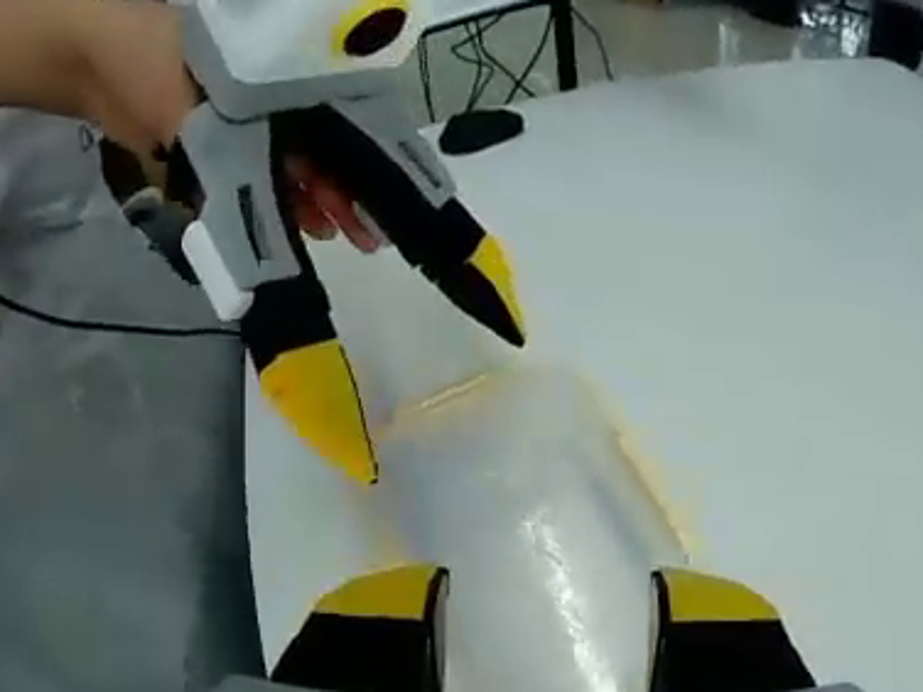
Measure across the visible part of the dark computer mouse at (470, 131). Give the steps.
True span ≈ 9.3 cm
Edges: (441, 135), (522, 126)
Apparent span = sqrt((522 - 441)^2 + (135 - 126)^2) = 81 px
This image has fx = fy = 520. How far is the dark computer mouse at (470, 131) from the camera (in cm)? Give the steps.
Depth = focal length * true span / apparent span = 520 * 9.3 / 81 = 59.7 cm
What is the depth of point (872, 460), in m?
0.254
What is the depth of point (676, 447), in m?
0.280
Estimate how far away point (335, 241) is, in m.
0.462
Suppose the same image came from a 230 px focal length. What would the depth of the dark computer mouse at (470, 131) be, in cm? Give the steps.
Depth = focal length * true span / apparent span = 230 * 9.3 / 81 = 26.4 cm
